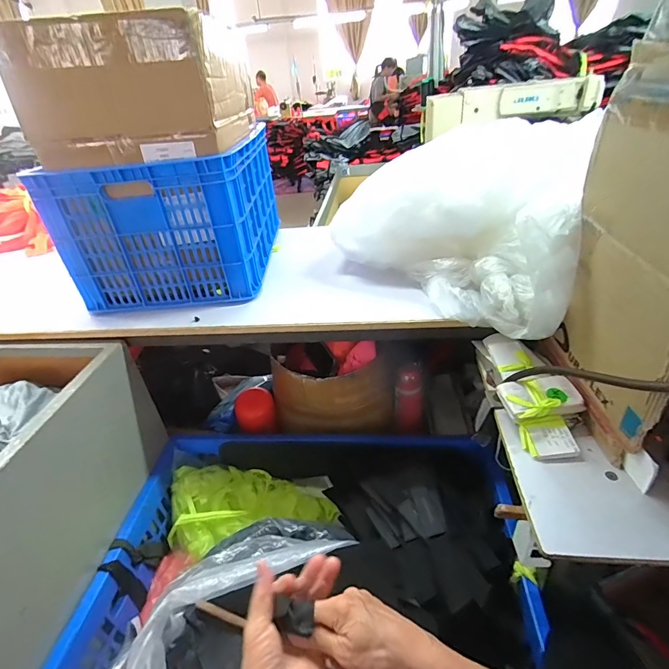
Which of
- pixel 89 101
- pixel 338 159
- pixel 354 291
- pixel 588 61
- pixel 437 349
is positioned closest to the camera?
pixel 89 101

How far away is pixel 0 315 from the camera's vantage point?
100.7cm

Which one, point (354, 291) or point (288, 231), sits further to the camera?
point (288, 231)

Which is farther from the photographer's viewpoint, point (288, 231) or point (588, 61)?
point (588, 61)

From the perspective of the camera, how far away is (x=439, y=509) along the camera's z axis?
742mm

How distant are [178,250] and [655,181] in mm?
808

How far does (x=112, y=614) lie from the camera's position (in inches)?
30.06

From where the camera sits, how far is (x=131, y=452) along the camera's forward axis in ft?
2.857

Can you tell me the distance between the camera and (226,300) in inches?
34.52

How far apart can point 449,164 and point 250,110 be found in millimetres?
577

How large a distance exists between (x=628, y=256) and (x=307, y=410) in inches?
29.06

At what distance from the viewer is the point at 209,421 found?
3.686 ft

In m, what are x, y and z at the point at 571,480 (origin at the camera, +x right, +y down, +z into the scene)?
(0.330, 0.204, 0.535)

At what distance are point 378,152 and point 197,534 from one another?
2.073 m

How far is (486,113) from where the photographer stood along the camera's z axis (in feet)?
4.637

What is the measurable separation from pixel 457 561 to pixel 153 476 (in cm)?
70.7

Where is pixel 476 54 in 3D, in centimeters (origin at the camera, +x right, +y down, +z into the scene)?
(69.5, -136.4, 187.9)

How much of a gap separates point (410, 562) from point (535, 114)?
1.540 metres

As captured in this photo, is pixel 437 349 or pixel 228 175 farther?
pixel 437 349

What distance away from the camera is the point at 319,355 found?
1009 millimetres

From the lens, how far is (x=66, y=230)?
784mm

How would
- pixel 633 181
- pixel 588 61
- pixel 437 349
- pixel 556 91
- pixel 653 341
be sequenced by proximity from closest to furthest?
pixel 653 341, pixel 633 181, pixel 437 349, pixel 556 91, pixel 588 61

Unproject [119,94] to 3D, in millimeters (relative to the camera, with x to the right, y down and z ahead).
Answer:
(-395, -441, 708)
